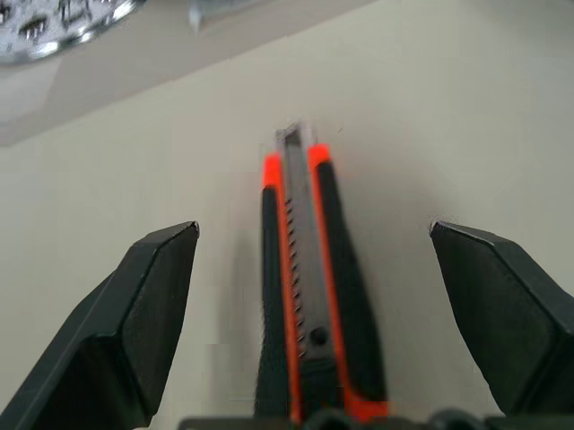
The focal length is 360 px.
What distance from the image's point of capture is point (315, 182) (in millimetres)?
129

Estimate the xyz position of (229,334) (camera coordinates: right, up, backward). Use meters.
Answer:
(-0.020, -0.041, -0.124)

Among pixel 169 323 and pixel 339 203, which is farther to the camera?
pixel 339 203

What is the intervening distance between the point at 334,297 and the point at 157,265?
0.171ft

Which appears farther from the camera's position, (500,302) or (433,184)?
(433,184)

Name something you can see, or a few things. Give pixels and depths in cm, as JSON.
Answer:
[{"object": "knife", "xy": [305, 296], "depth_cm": 10.5}]

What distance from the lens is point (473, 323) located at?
0.081m

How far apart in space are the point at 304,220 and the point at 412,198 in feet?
0.159

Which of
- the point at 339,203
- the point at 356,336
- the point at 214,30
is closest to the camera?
the point at 356,336

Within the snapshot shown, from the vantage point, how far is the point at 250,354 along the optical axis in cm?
11.9

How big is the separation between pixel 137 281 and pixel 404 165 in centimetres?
12.0

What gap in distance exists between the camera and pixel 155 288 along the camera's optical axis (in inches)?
2.77

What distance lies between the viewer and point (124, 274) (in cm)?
6.8

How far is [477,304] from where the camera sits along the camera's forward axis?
80 mm

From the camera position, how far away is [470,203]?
0.132 meters

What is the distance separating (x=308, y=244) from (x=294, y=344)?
0.033 m

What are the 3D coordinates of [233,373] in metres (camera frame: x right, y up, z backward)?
(-0.017, -0.052, -0.117)

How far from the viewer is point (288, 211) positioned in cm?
12.6
